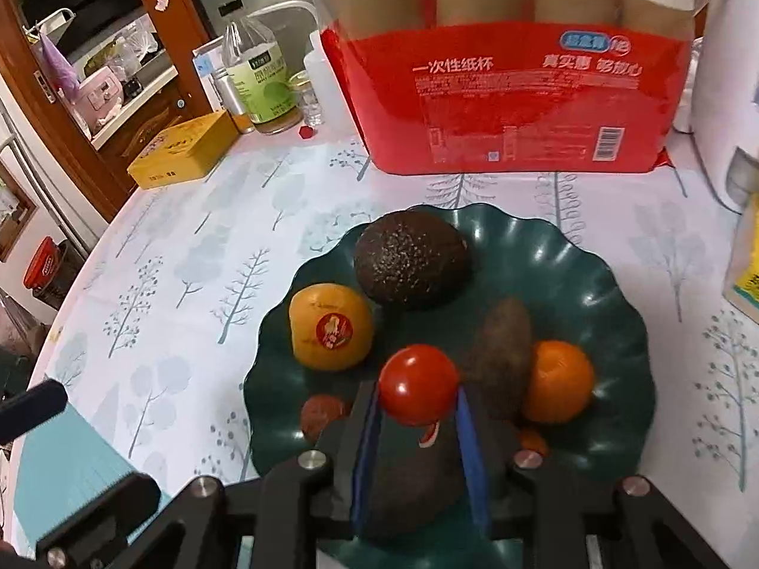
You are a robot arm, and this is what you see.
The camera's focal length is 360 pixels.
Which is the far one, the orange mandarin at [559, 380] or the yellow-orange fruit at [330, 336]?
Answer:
My answer is the yellow-orange fruit.
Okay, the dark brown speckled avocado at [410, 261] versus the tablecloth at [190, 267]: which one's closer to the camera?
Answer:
The dark brown speckled avocado is closest.
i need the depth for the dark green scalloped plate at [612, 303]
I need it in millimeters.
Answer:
About 199 mm from the camera.
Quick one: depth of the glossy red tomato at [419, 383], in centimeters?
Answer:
I'd say 11.0 cm.
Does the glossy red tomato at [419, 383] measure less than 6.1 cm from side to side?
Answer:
Yes.
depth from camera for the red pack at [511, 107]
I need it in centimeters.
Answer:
Somewhere near 23.7 cm.
